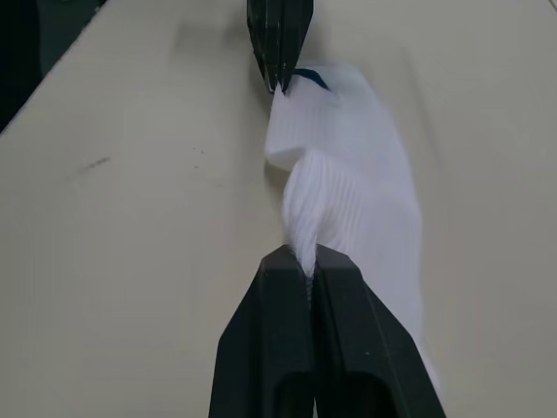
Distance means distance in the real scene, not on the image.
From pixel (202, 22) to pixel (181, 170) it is 0.123 metres.
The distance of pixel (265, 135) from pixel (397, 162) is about 0.066 metres.
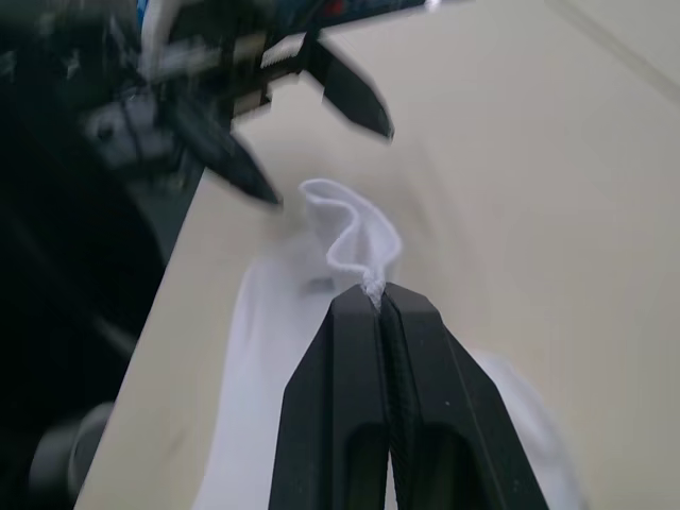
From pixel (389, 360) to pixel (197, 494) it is 0.159 metres.
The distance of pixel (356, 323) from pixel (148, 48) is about 0.175 metres.
